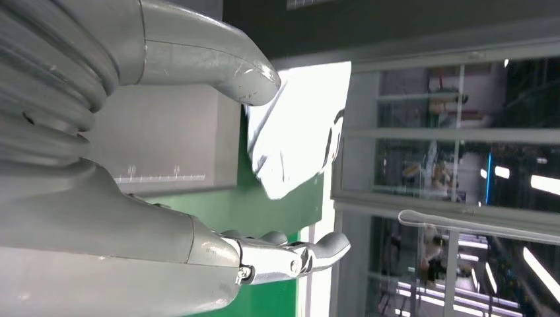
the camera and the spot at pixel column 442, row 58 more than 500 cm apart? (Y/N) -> N
